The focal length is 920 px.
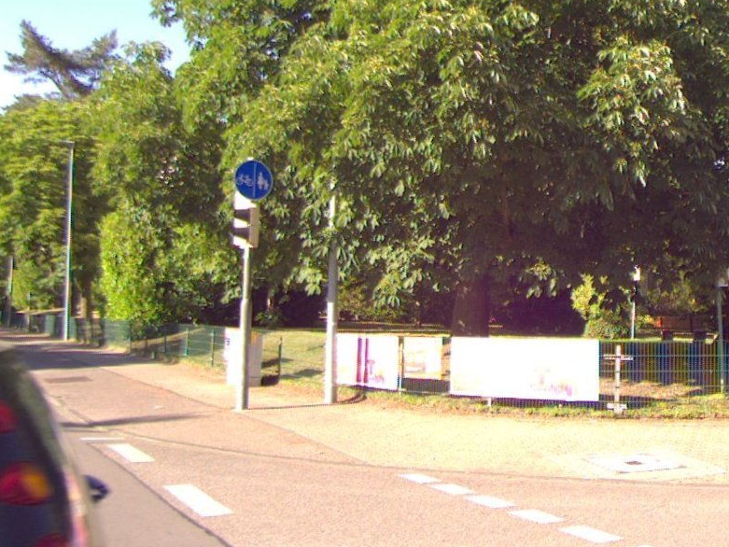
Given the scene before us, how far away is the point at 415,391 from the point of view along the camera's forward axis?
14.1m

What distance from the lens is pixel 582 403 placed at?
12.3m

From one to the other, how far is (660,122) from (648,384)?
4.34 metres

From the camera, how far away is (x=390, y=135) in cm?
1105

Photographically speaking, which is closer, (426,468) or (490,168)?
(426,468)

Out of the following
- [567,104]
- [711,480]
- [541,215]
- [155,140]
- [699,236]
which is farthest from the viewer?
[155,140]

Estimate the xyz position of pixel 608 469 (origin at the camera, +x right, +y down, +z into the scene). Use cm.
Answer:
(238, 184, 871)

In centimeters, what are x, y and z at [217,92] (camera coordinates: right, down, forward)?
(-240, -292, 1633)

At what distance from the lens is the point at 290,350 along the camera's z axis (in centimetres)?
2180

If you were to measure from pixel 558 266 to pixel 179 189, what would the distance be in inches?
377

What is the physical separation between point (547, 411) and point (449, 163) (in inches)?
140

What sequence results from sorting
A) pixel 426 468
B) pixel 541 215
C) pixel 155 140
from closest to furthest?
pixel 426 468
pixel 541 215
pixel 155 140

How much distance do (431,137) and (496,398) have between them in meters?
4.09

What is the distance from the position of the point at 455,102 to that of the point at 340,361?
652 cm

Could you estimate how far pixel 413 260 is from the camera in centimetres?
1471

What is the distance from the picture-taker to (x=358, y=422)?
38.2 feet

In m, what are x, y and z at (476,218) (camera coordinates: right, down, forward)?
(1.61, -0.74, 12.98)

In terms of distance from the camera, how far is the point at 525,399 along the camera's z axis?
12684mm

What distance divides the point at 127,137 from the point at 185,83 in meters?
2.66

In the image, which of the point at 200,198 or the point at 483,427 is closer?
the point at 483,427

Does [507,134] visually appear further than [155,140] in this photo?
No

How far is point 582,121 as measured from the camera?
34.7 feet

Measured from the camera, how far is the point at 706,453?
9.29 m
